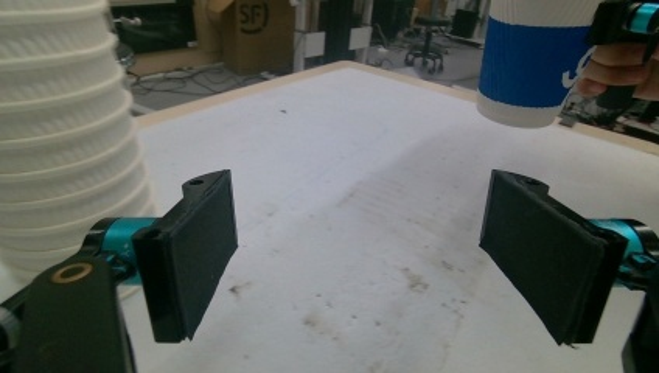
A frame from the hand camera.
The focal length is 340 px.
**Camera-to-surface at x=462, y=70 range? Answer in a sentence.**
The photo places the surface at x=462, y=70 at a depth of 3.349 meters.

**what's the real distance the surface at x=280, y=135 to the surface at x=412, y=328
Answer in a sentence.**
The Euclidean distance from the surface at x=280, y=135 to the surface at x=412, y=328 measures 0.258 meters.

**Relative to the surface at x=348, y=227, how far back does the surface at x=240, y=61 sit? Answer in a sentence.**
With the surface at x=348, y=227 set to zero depth, the surface at x=240, y=61 sits at 2.251 meters.

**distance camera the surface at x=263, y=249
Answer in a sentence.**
The distance between the lens and the surface at x=263, y=249 is 0.237 meters.

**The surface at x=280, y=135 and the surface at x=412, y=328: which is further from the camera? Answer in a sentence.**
Comparing how far the surface at x=280, y=135 and the surface at x=412, y=328 are from the camera, the farther is the surface at x=280, y=135.

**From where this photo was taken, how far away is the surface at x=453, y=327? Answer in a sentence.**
Seen from the camera, the surface at x=453, y=327 lies at a depth of 0.198 meters.

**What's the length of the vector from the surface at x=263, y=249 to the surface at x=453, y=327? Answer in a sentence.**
The actual distance between the surface at x=263, y=249 and the surface at x=453, y=327 is close to 0.131 meters.

